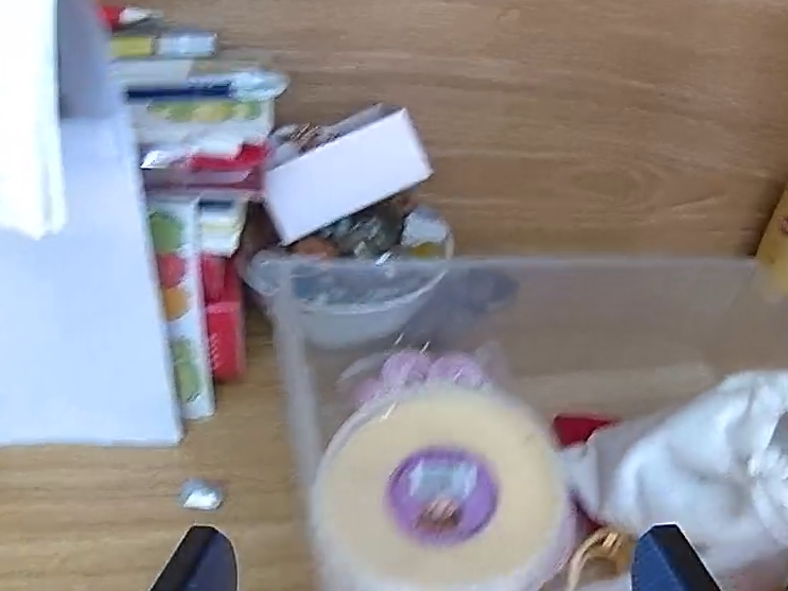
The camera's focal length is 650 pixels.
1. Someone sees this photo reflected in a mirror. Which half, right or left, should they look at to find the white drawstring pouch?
left
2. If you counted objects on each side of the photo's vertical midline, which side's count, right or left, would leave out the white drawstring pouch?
left
